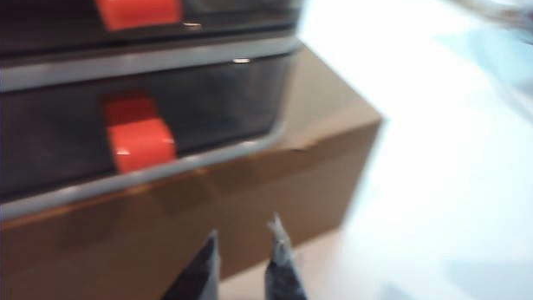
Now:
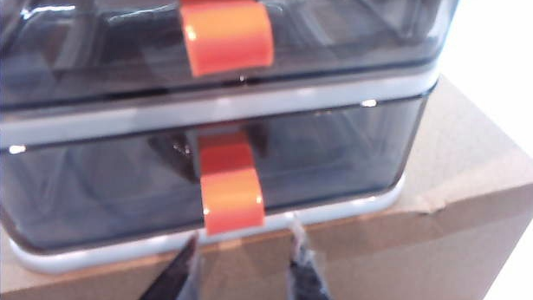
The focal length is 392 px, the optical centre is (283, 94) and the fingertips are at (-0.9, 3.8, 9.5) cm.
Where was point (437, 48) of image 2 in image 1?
[296, 16]
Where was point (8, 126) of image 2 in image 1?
out of view
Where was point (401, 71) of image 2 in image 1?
[272, 34]
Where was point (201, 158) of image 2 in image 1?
[107, 112]
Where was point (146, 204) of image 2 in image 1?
[54, 158]
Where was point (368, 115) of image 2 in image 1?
[250, 70]
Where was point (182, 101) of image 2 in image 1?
[93, 57]
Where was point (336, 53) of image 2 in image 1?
[223, 17]
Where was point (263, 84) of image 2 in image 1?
[164, 42]
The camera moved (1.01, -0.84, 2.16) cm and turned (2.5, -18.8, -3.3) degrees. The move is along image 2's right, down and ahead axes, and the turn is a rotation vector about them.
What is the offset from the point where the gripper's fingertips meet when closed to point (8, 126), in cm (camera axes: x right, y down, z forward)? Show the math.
In image 1: out of view, so can't triangulate
Depth ≈ 9.4 cm
Right of the camera = (x - centre x) · depth / focal length = (8 - 283) · 9.4 / 392 = -6.6 cm
Down from the camera = (y - centre y) · depth / focal length = (126 - 94) · 9.4 / 392 = 0.8 cm
Offset = (right, down, depth) - fingertips = (-6.6, 0.8, 9.4) - (-0.9, 3.8, 9.5) = (-5.7, -3.0, -0.1) cm
Is that point where the fingertips would close? no
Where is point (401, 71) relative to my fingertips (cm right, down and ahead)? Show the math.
In image 1: (272, 34)
Lens distortion: small
With the camera's turn undone = (272, 34) rotated by (-2.5, 18.8, 3.3) degrees = (407, 52)
Parallax in y = 52 - 71 = -19 px
Pixels from centre = 52 - 94 = -42 px
Depth = (focal length · move down - pixels from centre · move ahead) / parallax = (392 · (-0.84) - (-42) · 2.16) / (-19) = (-329.28 - (-90.72)) / (-19) = -238.56 / (-19) = 12.6 cm
Right of the camera = (x - centre x) · depth / focal length = (401 - 283) · 12.6 / 392 = 3.8 cm
Down from the camera = (y - centre y) · depth / focal length = (71 - 94) · 12.6 / 392 = -0.7 cm
Offset = (right, down, depth) - fingertips = (3.8, -0.7, 12.6) - (-0.9, 3.8, 9.5) = (4.7, -4.5, 3.1) cm
Is that point where the fingertips would close? no
